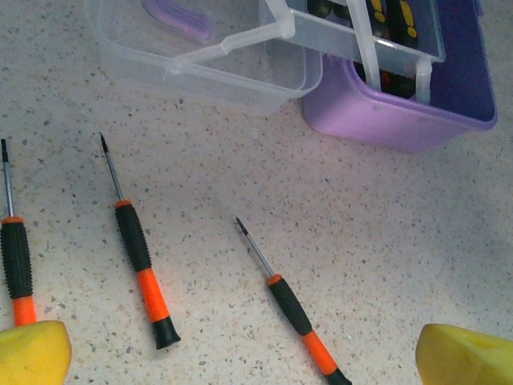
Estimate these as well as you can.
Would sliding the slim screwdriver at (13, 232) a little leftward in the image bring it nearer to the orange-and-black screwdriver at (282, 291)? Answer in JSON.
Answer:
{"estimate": "no"}
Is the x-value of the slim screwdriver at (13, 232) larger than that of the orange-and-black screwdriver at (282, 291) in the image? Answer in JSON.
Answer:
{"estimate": "no"}
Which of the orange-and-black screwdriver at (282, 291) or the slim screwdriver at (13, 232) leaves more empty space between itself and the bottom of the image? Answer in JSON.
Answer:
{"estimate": "the slim screwdriver"}
